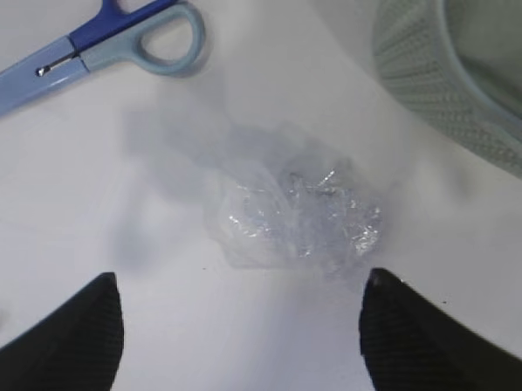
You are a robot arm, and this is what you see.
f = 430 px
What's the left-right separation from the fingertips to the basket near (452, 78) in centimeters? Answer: right by 5.8
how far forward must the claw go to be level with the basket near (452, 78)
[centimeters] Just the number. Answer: 1.9
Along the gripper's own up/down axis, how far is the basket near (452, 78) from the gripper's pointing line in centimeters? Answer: up by 5.3
